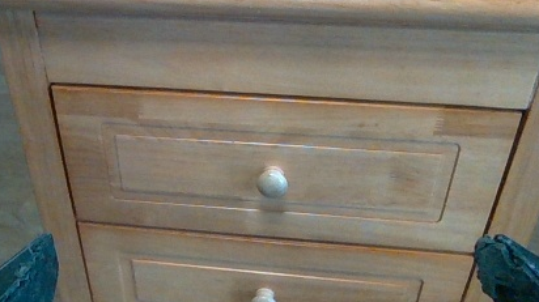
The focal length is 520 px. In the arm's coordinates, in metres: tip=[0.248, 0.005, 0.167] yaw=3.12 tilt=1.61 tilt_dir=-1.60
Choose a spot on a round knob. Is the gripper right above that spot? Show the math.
Round knob: pixel (274, 182)
Going straight down, the gripper lands: below the image
Error right in the image ≈ 0.032 m
Error up in the image ≈ 0.280 m
Image right, in the arm's axes = (cos(yaw), sin(yaw)) = (cos(3.12), sin(3.12)) = (-1.000, 0.022)
Image up, in the arm's axes = (-sin(yaw), cos(yaw)) = (-0.022, -1.000)
Move = error right × image right + error up × image up = 0.032 × (-1.000, 0.022) + 0.280 × (-0.022, -1.000) = (-0.038, -0.279) m
Goal = tip + move = (0.248, 0.005) + (-0.038, -0.279) = (0.210, -0.274) m
Distance to move = √((-0.038)² + (-0.279)²) = 0.282 m
Lined up (within 0.02 m)? 0.282 ≥ 0.02, so no
